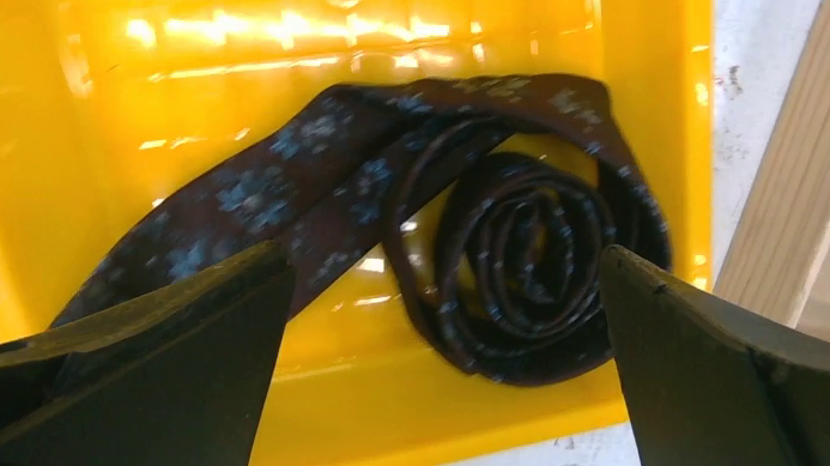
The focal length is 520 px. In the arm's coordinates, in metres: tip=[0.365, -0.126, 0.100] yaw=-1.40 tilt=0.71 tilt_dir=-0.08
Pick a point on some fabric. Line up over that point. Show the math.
Fabric: pixel (320, 191)
Going straight down, the gripper lands at: (414, 198)
Offset right in the image ≈ -0.040 m
Offset up in the image ≈ 0.004 m
Image right, in the arm's axes = (cos(yaw), sin(yaw)) = (cos(-1.40), sin(-1.40)) = (0.170, -0.985)
Image up, in the arm's axes = (-sin(yaw), cos(yaw)) = (0.985, 0.170)
Move = offset right * image right + offset up * image up = -0.040 * (0.170, -0.985) + 0.004 * (0.985, 0.170) = (-0.003, 0.040) m
Goal = tip + move = (0.365, -0.126) + (-0.003, 0.040) = (0.362, -0.086) m
Distance to move = sqrt((-0.003)^2 + 0.040^2) = 0.040 m
Lined up before the move (within 0.02 m)? 0.040 >= 0.02, so no
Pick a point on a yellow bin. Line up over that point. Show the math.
Yellow bin: pixel (162, 17)
Going straight down, the gripper lands at: (414, 198)
Offset right in the image ≈ -0.096 m
Offset up in the image ≈ 0.073 m
Image right, in the arm's axes = (cos(yaw), sin(yaw)) = (cos(-1.40), sin(-1.40)) = (0.170, -0.985)
Image up, in the arm's axes = (-sin(yaw), cos(yaw)) = (0.985, 0.170)
Move = offset right * image right + offset up * image up = -0.096 * (0.170, -0.985) + 0.073 * (0.985, 0.170) = (0.056, 0.107) m
Goal = tip + move = (0.365, -0.126) + (0.056, 0.107) = (0.421, -0.019) m
Distance to move = sqrt(0.056^2 + 0.107^2) = 0.121 m
Lined up before the move (within 0.02 m)? 0.121 >= 0.02, so no
